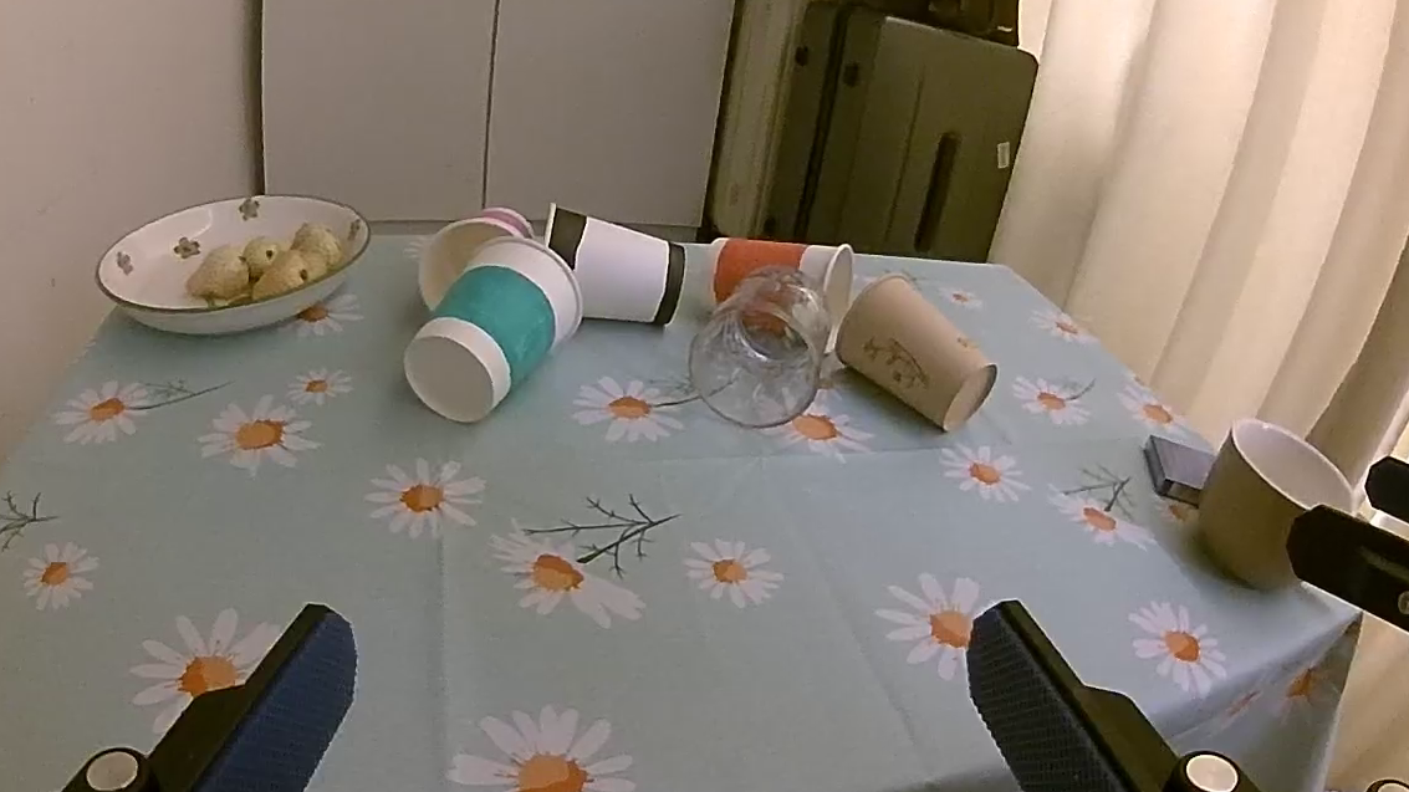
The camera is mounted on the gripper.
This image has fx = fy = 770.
### If a person described the teal-banded cup at (x=508, y=311) as being to the left of the tan paper cup at (x=894, y=338) here, did they make an error?
no

### If paper is unrolled rightward across the image from beyond both, which of the tan paper cup at (x=894, y=338) or the teal-banded cup at (x=508, y=311) vanishes under it first?
the teal-banded cup

